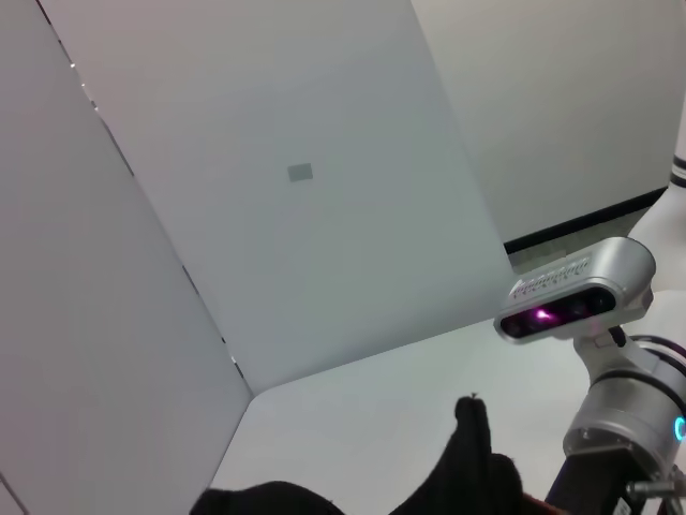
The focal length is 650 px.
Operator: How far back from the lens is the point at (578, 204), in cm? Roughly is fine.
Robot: 278 centimeters
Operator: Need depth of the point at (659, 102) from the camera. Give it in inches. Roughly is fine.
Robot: 101 inches
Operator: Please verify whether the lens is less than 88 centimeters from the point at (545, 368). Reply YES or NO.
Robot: YES
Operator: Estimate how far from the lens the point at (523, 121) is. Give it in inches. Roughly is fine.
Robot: 102 inches
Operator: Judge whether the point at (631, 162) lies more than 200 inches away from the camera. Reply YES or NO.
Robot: NO
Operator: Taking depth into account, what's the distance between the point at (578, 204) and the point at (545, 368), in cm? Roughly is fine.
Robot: 228 centimeters
